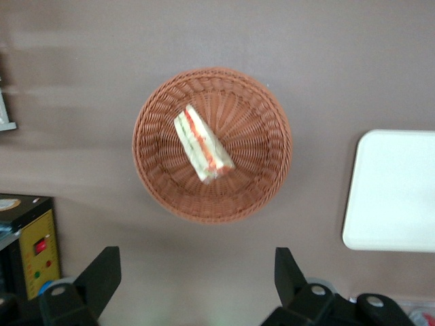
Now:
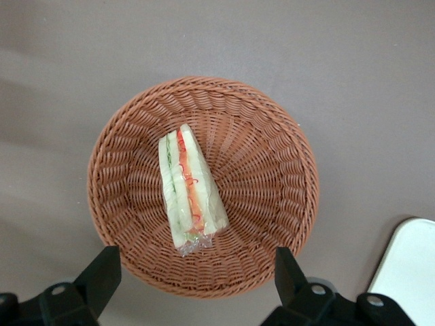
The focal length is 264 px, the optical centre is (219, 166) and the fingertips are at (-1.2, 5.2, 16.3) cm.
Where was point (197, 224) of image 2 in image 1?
[211, 163]
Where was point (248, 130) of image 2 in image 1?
[233, 98]
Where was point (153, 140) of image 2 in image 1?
[170, 121]
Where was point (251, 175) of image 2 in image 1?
[242, 129]
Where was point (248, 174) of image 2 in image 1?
[240, 128]
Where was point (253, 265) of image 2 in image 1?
[259, 192]
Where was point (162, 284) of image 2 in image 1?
[200, 218]
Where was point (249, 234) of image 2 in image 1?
[252, 172]
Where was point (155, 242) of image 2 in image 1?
[188, 193]
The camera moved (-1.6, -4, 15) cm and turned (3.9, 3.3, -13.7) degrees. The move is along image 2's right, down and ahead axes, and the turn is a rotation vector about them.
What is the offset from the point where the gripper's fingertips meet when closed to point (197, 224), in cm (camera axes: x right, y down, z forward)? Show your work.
Same point in image 1: (211, 163)
Lens distortion: small
With the camera's turn undone = (211, 163) rotated by (-3.9, -3.3, 13.7) degrees = (195, 177)
Disparity in y = 177 - 224 = -47 px
Pixels from centre = 177 - 166 = 11 px
Depth = (focal length × move down - pixels from centre × move ahead) / disparity = (264 × (-4) - 11 × 15) / (-47) = (-1056 - 165) / (-47) = -1221 / (-47) = 26.0 cm
Right of the camera = (x - centre x) × depth / focal length = (197 - 219) × 26.0 / 264 = -2.2 cm
Down from the camera = (y - centre y) × depth / focal length = (224 - 166) × 26.0 / 264 = 5.7 cm
Offset = (right, down, depth) - fingertips = (-2.2, 5.7, 26.0) - (-1.2, 5.2, 16.3) = (-1.0, 0.5, 9.7) cm
Would closing now pinch that exact spot? no
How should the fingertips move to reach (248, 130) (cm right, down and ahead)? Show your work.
Same point in image 1: (233, 98)
Lens distortion: small, but the parallax is too slight for a reliable depth
Depth ≈ 35.5 cm
Right of the camera = (x - centre x) × depth / focal length = (248 - 219) × 35.5 / 264 = 3.9 cm
Down from the camera = (y - centre y) × depth / focal length = (130 - 166) × 35.5 / 264 = -4.8 cm
Offset = (right, down, depth) - fingertips = (3.9, -4.8, 35.5) - (-1.2, 5.2, 16.3) = (5.1, -10.0, 19.2) cm
Would closing now pinch that exact spot? no
